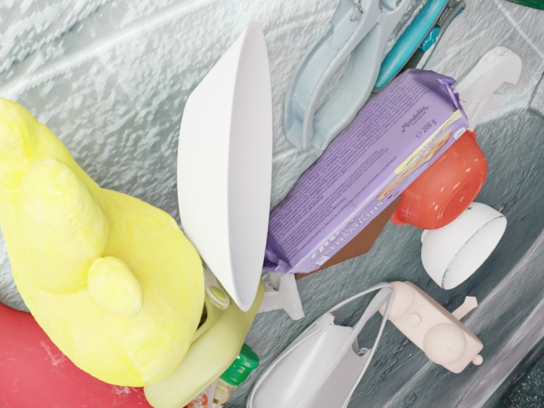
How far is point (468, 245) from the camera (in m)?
0.899
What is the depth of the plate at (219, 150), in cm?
47.2
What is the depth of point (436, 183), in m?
0.794
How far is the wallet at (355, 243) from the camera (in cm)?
76.5
